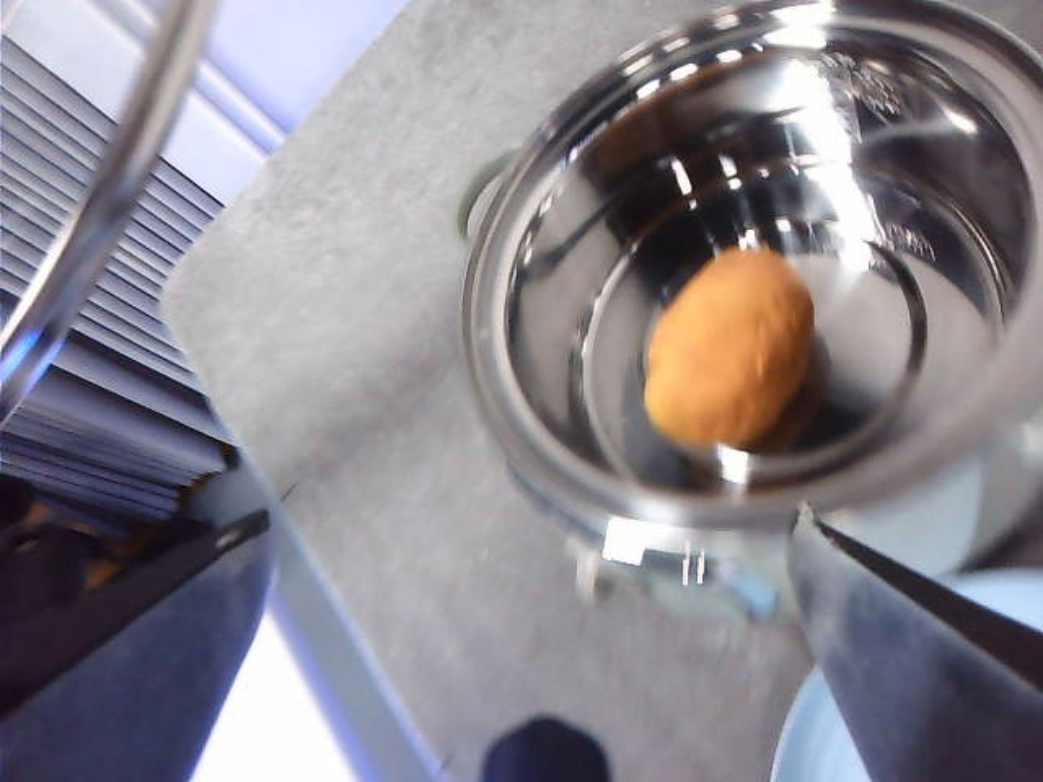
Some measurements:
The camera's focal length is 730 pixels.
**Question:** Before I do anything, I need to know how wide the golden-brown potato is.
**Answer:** 6.5 centimetres

